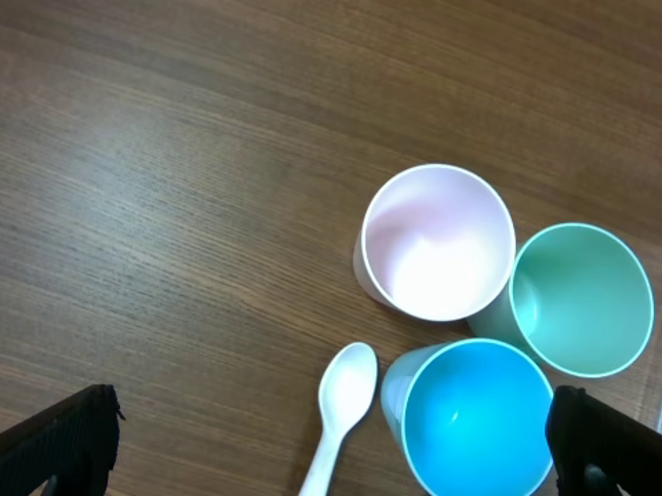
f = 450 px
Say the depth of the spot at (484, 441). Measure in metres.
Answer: roughly 0.236 m
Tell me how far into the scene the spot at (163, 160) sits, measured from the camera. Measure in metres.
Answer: roughly 0.289 m
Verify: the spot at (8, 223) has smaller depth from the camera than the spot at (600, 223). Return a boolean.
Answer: true
